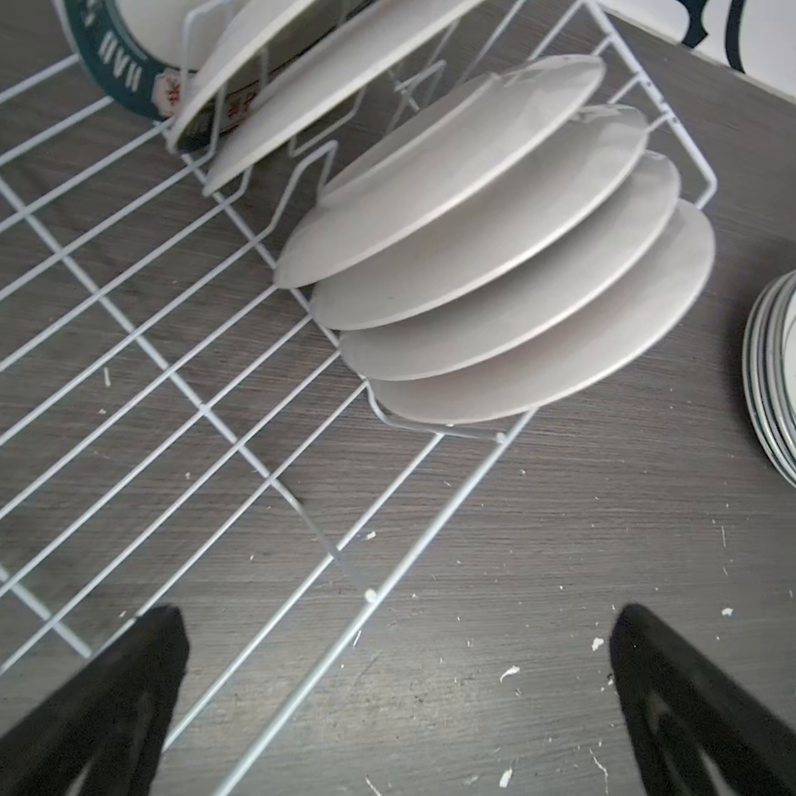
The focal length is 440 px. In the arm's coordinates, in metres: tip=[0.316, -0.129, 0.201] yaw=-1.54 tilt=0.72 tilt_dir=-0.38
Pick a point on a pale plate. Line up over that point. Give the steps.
Pale plate: pixel (525, 211)
Going straight down, the gripper lands at: (287, 530)
Offset right in the image: about 0.062 m
Offset up in the image: about 0.119 m
Image right, in the arm's axes = (cos(yaw), sin(yaw)) = (cos(-1.54), sin(-1.54)) = (0.031, -1.000)
Image up, in the arm's axes = (-sin(yaw), cos(yaw)) = (1.000, 0.031)
Move = offset right * image right + offset up * image up = 0.062 * (0.031, -1.000) + 0.119 * (1.000, 0.031) = (0.121, -0.058) m
New position = tip + move = (0.316, -0.129) + (0.121, -0.058) = (0.437, -0.187) m
Distance to move = sqrt(0.121^2 + (-0.058)^2) = 0.134 m
Lined up to begin with (within 0.02 m)? 0.134 >= 0.02, so no
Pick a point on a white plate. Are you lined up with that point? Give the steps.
White plate: pixel (622, 324)
Going straight down, the gripper lands at: (287, 530)
Offset right in the image: about 0.098 m
Offset up in the image: about 0.081 m
Image right, in the arm's axes = (cos(yaw), sin(yaw)) = (cos(-1.54), sin(-1.54)) = (0.031, -1.000)
Image up, in the arm's axes = (-sin(yaw), cos(yaw)) = (1.000, 0.031)
Move = offset right * image right + offset up * image up = 0.098 * (0.031, -1.000) + 0.081 * (1.000, 0.031) = (0.084, -0.095) m
New position = tip + move = (0.316, -0.129) + (0.084, -0.095) = (0.400, -0.224) m
Distance to move = sqrt(0.084^2 + (-0.095)^2) = 0.127 m
Lined up (within 0.02 m)? 0.127 >= 0.02, so no
